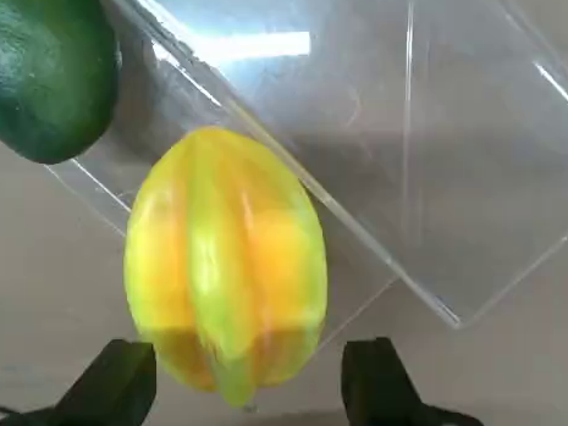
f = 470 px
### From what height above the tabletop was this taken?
0.234 meters

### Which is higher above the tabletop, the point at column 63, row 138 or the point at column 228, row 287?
the point at column 228, row 287

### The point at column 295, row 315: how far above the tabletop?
0.081 meters

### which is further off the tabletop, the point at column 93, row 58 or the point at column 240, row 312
the point at column 240, row 312

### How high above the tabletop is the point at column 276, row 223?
0.081 meters

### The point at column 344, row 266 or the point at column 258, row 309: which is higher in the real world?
the point at column 258, row 309

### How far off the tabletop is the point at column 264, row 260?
0.085 meters

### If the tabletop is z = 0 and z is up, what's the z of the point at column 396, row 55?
0.000 meters

